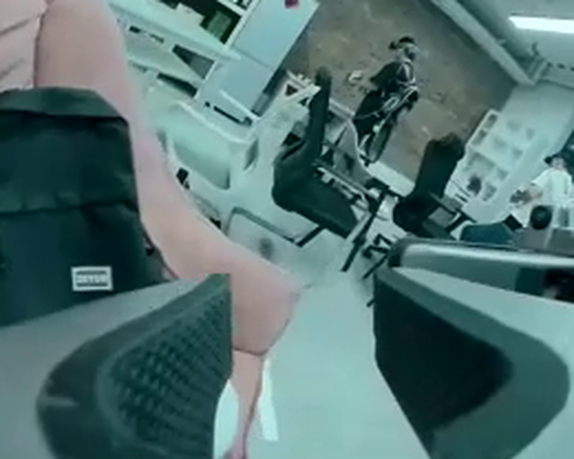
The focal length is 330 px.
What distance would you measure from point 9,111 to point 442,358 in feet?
1.375

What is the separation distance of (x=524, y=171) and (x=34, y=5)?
5.022 m

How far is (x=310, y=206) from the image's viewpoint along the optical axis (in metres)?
1.584

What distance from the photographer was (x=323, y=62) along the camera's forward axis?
3.649 metres

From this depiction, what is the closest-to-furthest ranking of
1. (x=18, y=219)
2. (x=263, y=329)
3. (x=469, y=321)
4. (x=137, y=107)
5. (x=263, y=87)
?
(x=469, y=321) → (x=18, y=219) → (x=137, y=107) → (x=263, y=329) → (x=263, y=87)

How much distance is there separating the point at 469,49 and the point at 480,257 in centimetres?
503.5

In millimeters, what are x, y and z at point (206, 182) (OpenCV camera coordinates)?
(-332, -185, 1356)

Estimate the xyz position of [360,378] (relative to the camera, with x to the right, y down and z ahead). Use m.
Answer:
(0.397, 0.845, 1.897)

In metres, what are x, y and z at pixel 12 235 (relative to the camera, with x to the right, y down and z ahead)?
(-0.299, 0.026, 0.321)

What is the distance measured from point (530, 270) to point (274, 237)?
2.212 meters

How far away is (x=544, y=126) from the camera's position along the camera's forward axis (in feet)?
12.357

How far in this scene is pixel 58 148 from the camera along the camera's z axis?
1.093 ft

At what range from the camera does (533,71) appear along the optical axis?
381.9 cm

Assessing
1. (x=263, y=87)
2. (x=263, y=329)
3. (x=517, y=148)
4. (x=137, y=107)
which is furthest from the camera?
(x=517, y=148)

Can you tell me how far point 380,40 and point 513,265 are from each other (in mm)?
4286

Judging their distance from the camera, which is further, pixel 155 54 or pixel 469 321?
pixel 155 54

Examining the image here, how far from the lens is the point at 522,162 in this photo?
3840mm

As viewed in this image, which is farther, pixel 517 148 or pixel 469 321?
pixel 517 148

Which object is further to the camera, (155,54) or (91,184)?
(155,54)

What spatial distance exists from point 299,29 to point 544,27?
2.539m

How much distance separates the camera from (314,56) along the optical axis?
358.1cm

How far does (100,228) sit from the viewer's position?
1.275 feet

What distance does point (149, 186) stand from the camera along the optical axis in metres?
0.580
